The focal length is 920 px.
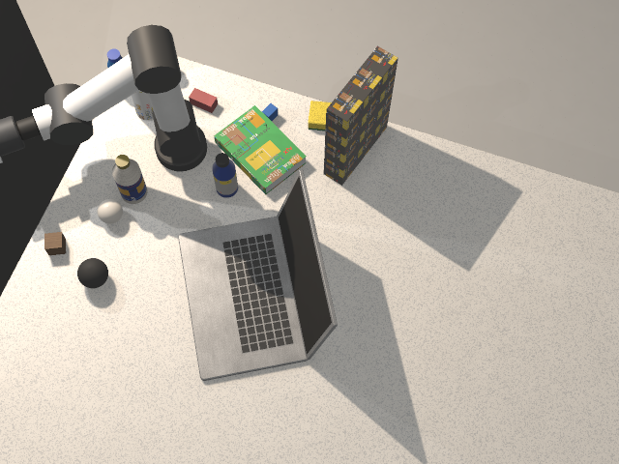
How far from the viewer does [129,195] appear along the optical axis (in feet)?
6.815

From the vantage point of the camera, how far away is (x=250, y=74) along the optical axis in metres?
3.210

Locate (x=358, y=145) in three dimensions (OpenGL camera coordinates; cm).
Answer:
(11.0, 19.5, -206.1)

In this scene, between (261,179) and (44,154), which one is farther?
(44,154)

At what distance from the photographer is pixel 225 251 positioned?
6.745 ft

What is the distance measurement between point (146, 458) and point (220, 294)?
381 mm

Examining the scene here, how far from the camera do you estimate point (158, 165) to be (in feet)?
7.080

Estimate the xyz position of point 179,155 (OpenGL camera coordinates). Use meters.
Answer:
(-0.298, 0.176, -2.096)

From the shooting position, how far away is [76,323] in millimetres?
2000

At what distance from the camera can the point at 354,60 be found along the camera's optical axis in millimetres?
3237

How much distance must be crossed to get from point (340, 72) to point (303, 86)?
0.145m

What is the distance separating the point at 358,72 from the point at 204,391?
0.749m

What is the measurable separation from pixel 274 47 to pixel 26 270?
150.4 centimetres

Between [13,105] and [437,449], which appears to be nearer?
[437,449]

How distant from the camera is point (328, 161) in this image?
81.94 inches

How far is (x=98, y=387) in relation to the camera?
194.2cm

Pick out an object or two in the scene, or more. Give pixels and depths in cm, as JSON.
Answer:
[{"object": "cube", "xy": [55, 244], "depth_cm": 203.4}, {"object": "laptop", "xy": [258, 290], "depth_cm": 201.9}]

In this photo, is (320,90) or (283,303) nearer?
(283,303)
